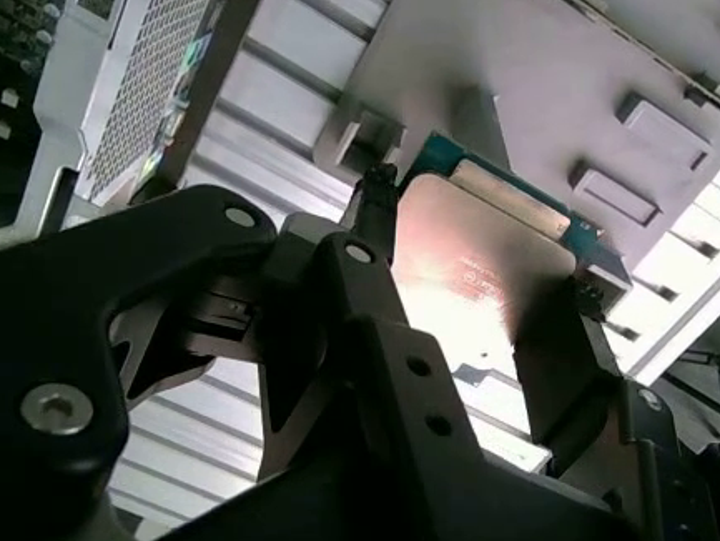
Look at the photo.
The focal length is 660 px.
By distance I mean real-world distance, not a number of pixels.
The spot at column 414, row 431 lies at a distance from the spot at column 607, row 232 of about 375 millimetres.
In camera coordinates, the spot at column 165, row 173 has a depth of 411 millimetres.
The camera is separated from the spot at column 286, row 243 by 115 millimetres.
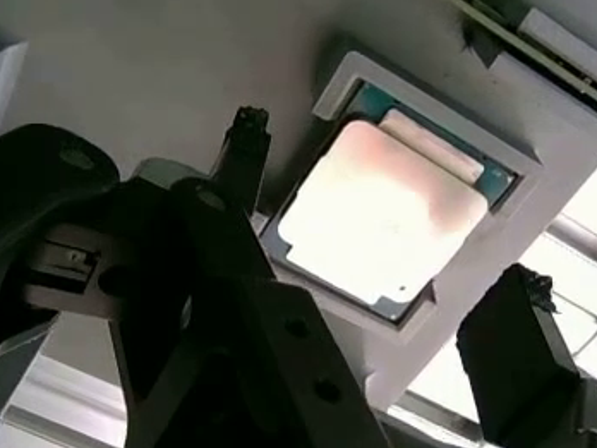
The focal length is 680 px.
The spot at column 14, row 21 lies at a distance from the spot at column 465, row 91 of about 111 millimetres.
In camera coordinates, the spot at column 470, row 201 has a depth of 169 millimetres.
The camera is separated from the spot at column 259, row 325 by 84 millimetres.
